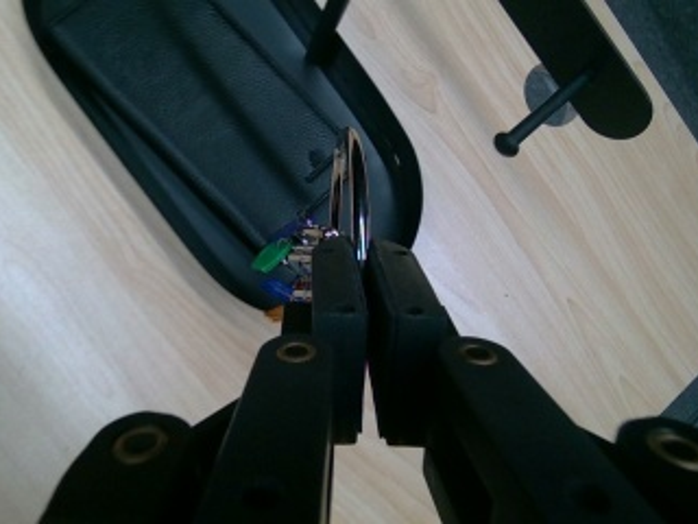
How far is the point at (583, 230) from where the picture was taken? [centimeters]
around 37.4 cm

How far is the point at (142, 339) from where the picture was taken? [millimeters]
around 291 mm

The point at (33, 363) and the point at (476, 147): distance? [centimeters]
around 32.9 cm

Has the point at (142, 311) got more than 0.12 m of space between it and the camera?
yes

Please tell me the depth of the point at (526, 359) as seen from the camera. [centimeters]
around 35.9 cm

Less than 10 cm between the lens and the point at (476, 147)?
no

